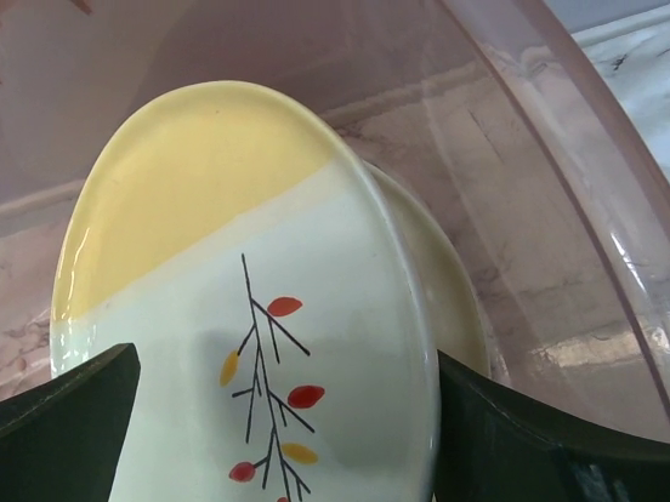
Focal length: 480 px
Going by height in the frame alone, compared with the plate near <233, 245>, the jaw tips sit lower.
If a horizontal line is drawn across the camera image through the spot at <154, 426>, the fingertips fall above it.
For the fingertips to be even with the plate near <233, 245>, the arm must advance 4 centimetres.
